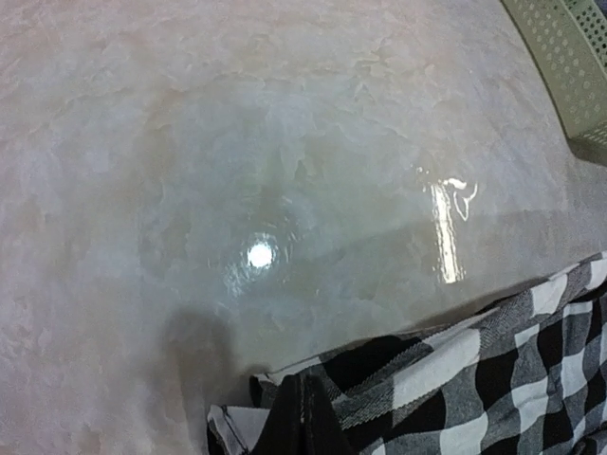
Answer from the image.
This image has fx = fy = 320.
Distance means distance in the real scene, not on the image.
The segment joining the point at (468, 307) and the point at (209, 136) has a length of 20.2 centimeters.
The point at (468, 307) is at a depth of 19.5 centimeters.
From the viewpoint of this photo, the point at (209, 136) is 18.6 centimeters away.
